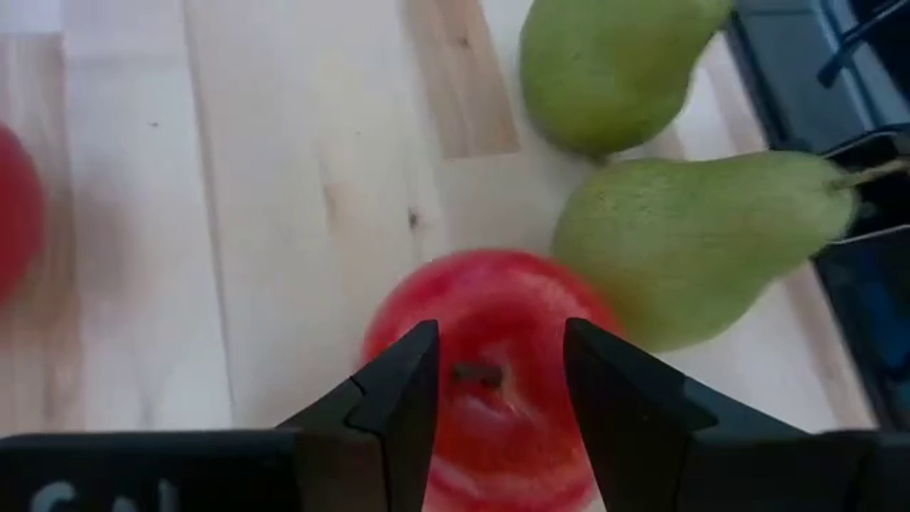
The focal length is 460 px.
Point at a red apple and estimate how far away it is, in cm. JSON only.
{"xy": [501, 296], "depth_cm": 12.0}
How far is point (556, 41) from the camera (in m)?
0.177
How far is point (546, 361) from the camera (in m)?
0.118
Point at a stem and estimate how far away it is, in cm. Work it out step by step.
Location: (469, 371)
Edge pixels: (452, 367), (502, 379)
Span in the image = √((502 - 452)² + (379 - 367)²) = 51 px
Real span ≈ 1.3 cm
Distance = focal length × real span / span in the image = 460 × 1.3 / 51 = 11.7 cm
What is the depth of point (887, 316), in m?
0.222
